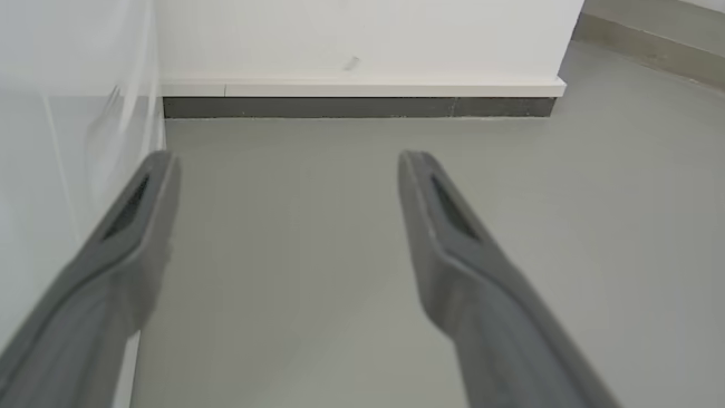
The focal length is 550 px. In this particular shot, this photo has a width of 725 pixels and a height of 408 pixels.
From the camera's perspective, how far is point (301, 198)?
81.8 centimetres

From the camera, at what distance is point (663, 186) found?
0.932 metres

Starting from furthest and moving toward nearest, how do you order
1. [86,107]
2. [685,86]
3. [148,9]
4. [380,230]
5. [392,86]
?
[685,86] > [392,86] > [380,230] > [148,9] > [86,107]

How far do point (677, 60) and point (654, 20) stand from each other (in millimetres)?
135

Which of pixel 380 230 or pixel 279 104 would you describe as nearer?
pixel 380 230

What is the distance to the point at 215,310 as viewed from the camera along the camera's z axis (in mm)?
656

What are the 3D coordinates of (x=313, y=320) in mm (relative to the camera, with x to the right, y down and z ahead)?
(-59, 135, 667)

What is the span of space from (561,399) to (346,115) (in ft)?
3.035

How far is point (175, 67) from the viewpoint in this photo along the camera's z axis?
86.3 centimetres

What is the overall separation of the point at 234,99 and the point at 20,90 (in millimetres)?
698

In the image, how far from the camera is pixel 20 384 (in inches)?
2.52

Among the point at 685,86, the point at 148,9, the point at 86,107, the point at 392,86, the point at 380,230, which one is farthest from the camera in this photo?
the point at 685,86

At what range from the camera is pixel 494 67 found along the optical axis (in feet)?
3.156

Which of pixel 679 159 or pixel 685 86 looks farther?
pixel 685 86

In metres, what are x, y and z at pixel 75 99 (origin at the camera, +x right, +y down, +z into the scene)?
(-0.185, -0.066, 0.330)

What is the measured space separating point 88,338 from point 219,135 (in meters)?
0.872

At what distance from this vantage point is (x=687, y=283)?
78.4cm

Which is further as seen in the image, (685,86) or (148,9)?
(685,86)

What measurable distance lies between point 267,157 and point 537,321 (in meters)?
0.818

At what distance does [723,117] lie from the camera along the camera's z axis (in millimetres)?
1116

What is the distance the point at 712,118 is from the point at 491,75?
0.456 metres

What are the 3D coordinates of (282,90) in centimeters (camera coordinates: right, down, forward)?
(-13.4, -19.2, 91.3)

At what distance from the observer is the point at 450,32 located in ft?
2.966
